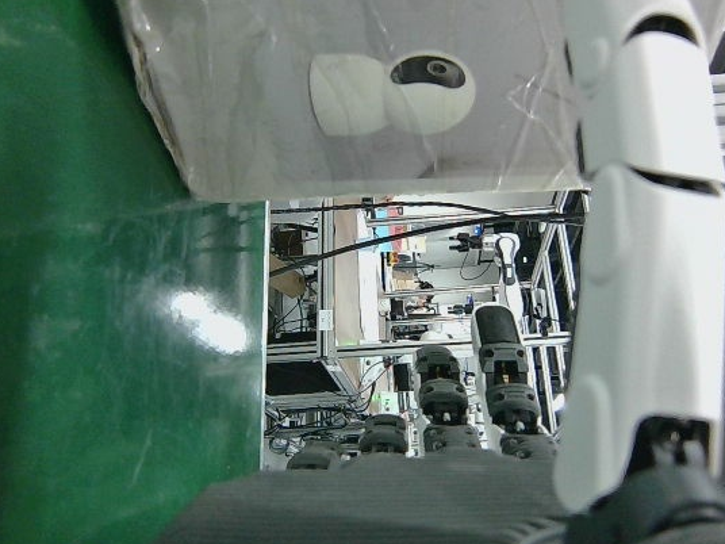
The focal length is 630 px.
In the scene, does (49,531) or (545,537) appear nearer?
(545,537)

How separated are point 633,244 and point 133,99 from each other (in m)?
0.157

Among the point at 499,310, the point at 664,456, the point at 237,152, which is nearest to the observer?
the point at 664,456

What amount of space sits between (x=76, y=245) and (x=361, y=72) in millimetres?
86

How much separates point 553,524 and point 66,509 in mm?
101

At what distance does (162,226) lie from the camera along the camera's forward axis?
20.2 cm

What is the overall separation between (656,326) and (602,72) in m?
0.034

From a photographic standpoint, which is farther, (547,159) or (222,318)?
(222,318)

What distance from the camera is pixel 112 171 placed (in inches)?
6.55

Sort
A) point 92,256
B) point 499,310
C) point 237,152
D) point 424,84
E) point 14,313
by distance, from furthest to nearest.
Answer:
point 499,310
point 237,152
point 424,84
point 92,256
point 14,313

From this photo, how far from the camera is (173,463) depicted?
0.196m

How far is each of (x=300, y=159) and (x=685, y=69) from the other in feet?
0.454

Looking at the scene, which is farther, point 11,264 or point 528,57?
point 528,57

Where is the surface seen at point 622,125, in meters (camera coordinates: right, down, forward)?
(0.032, -0.018, 0.076)

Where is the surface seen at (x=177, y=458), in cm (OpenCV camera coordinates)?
(-5.9, 5.9, 20.0)

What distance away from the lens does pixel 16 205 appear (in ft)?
0.395

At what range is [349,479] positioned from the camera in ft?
0.316

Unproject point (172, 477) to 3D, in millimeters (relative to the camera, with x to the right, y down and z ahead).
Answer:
(-59, 63, 194)

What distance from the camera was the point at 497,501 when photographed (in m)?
0.087

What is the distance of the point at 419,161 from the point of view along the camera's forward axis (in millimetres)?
198

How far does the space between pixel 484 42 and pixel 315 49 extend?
44mm

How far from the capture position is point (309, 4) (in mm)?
158

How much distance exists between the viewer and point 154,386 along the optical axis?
185 millimetres
